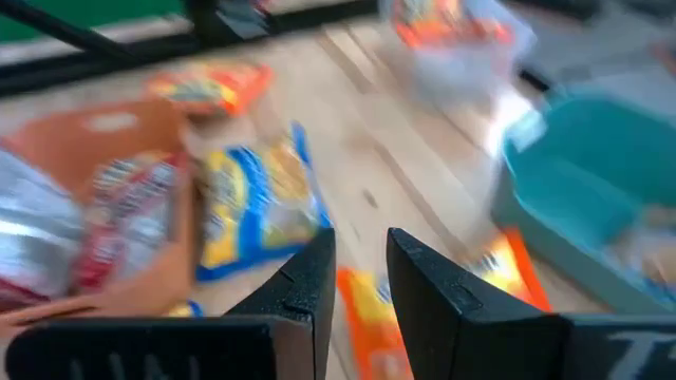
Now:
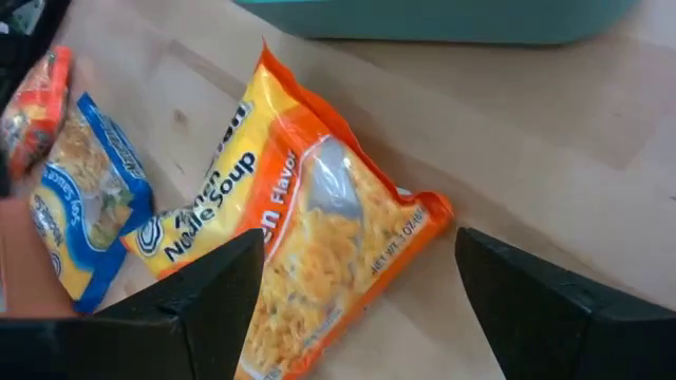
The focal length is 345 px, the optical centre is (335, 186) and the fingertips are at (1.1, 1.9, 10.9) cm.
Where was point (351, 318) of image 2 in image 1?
out of view
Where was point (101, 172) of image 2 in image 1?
[303, 195]
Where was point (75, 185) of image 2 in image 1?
[268, 185]
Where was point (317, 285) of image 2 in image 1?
out of view
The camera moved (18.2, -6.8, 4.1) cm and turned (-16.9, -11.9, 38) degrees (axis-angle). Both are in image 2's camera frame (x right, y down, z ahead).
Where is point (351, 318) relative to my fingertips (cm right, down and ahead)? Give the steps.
Match in image 1: out of view, so can't triangulate
Depth by eye ~ 13.7 cm
Right of the camera = (x - centre x) * depth / focal length = (351 - 335) * 13.7 / 345 = 0.6 cm
Down from the camera = (y - centre y) * depth / focal length = (318 - 186) * 13.7 / 345 = 5.2 cm
From the fingertips = (right, down, depth) - fingertips = (0.6, 5.2, 13.7) - (1.1, 1.9, 10.9) = (-0.5, 3.3, 2.8) cm
Is that point where the fingertips would close? no
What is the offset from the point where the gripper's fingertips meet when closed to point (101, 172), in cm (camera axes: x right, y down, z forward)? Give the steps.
Match in image 1: (303, 195)
Lens distortion: small
With the camera's turn undone = (303, 195) rotated by (16.9, 11.9, -38) degrees = (349, 93)
Disparity in x = 349 - 101 = 248 px
Pixels from centre = 349 - 335 = 14 px
Depth = (focal length * move right - pixels from centre * move ahead) / disparity = (345 * 18.2 - 14 * 4.1) / 248 = (6279 - 57.4) / 248 = 6221.6 / 248 = 25.1 cm
Right of the camera ~ -17.2 cm
Down from the camera ~ -1.0 cm
From the fingertips = (right, down, depth) - fingertips = (-17.2, -1.0, 25.1) - (1.1, 1.9, 10.9) = (-18.3, -2.9, 14.2) cm
Is that point where the fingertips would close? no
